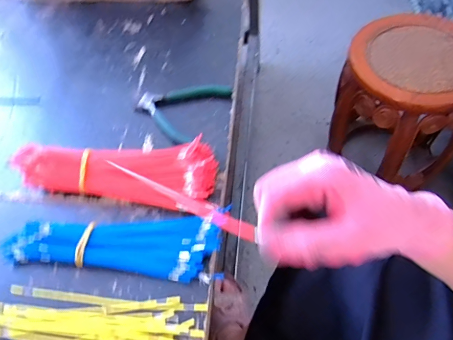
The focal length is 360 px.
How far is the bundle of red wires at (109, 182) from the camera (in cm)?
47.5
